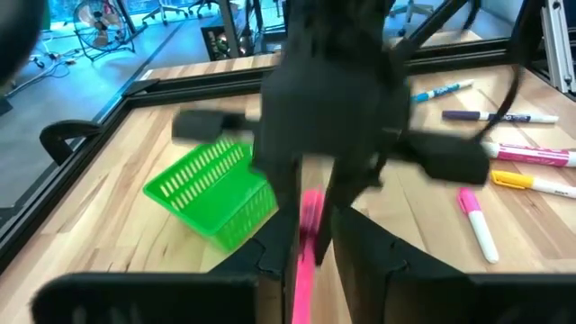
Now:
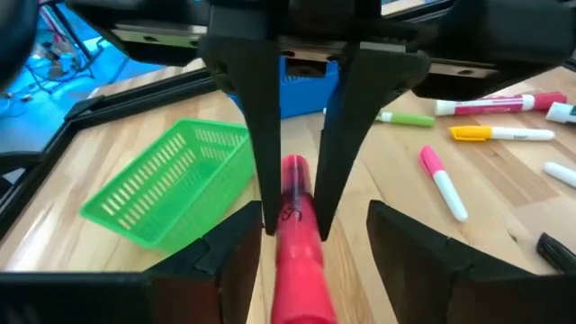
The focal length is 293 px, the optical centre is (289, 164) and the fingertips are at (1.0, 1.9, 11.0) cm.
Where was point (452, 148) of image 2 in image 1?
[491, 191]
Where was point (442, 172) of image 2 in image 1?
[478, 212]
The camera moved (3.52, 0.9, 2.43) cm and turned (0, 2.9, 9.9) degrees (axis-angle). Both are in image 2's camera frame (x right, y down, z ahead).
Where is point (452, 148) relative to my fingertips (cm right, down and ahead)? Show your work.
In image 1: (491, 191)
Lens distortion: small, but the parallax is too slight for a reliable depth
Depth ~ 29.8 cm
Right of the camera = (x - centre x) * depth / focal length = (452 - 289) * 29.8 / 293 = 16.6 cm
Down from the camera = (y - centre y) * depth / focal length = (148 - 164) * 29.8 / 293 = -1.6 cm
Offset = (right, down, depth) - fingertips = (16.6, -1.6, 29.8) - (1.0, 1.9, 11.0) = (15.6, -3.5, 18.8) cm
Between the fingers? no
